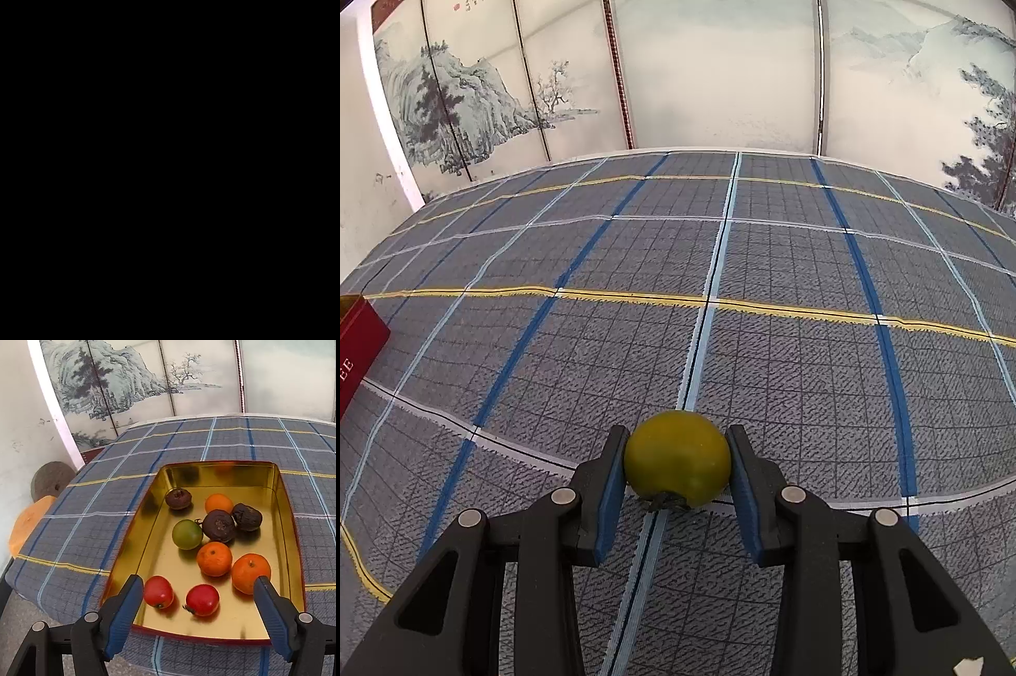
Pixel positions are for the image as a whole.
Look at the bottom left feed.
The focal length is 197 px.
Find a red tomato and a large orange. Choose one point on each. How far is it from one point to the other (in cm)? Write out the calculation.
Red tomato: pixel (202, 599), depth ≈ 16.8 cm
Large orange: pixel (251, 573), depth ≈ 17.3 cm
Offset in the image plane ≈ 5.0 cm
Depth offset = 17.3 − 16.8 = 0.5 cm
Straight-line distance = √(offset in the image plane² + depth offset²) = √(5.0² + 0.5²) = 5.0 cm
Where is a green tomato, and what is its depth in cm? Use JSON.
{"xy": [187, 534], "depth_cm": 21.6}
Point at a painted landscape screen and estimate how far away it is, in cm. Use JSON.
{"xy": [133, 374], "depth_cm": 91.9}
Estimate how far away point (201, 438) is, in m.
0.457
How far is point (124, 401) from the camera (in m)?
1.077
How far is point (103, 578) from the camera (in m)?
0.225
